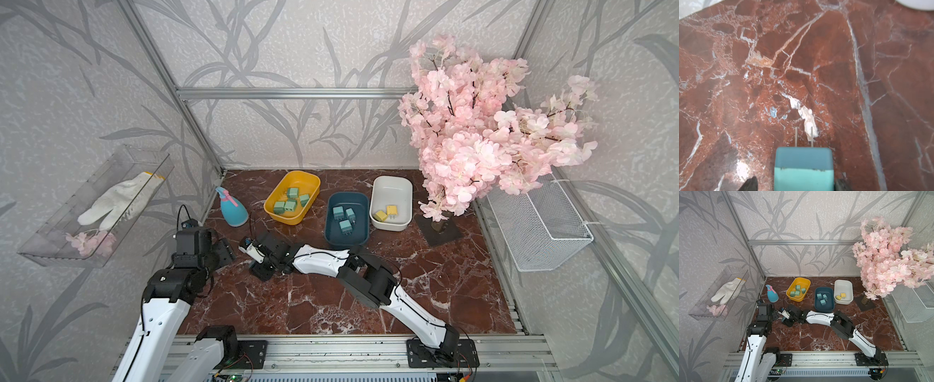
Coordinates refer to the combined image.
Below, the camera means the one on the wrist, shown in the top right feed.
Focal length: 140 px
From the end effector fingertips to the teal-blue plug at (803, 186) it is 0.9 cm.
